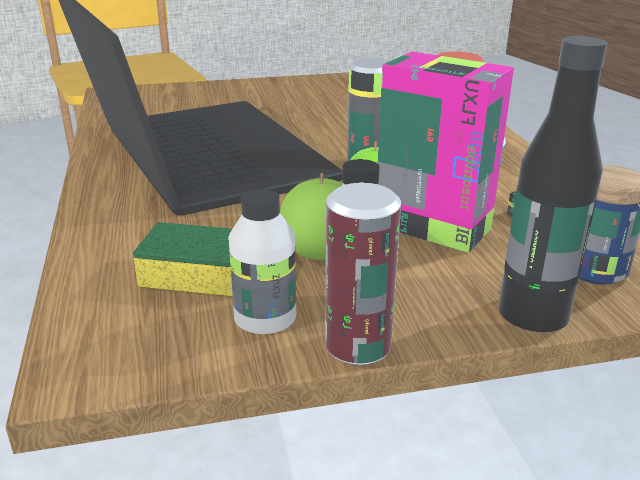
**Question:** how much deeper in the frame is the laptop seen at (191, 138) than the bottle seen at (556, 197)
A rough figure will do. Reply in plain English.
**Answer:** The depth offset of the laptop seen at (191, 138) relative to the bottle seen at (556, 197) is 41 cm.

**Question:** The can seen at (361, 271) vs the point at (214, 45): is the first one farther from the camera?
**Answer:** Nope

**Question:** Given the point at (390, 301) and the point at (85, 180), return the one closer to the camera. Reply in plain English.
**Answer:** Of the point at (390, 301) and the point at (85, 180), the camera is closer to the point at (390, 301).

**Question:** Which is the more faraway one, the point at (177, 128) or the point at (358, 109)? Reply in plain English.
**Answer:** Depth comparison of the point at (177, 128) and the point at (358, 109): the farther is the point at (177, 128).

**Question:** Of the point at (245, 305) and the point at (107, 116), which lies nearer to the camera? Reply in plain English.
**Answer:** Weighing the point at (245, 305) against the point at (107, 116) for camera distance, the nearer is the point at (245, 305).

**Question:** how far apart the can seen at (361, 271) and the bottle seen at (556, 197)
A rough figure will do. Reply in plain English.
**Answer:** Measured point to point, the can seen at (361, 271) and the bottle seen at (556, 197) are 16 cm apart.

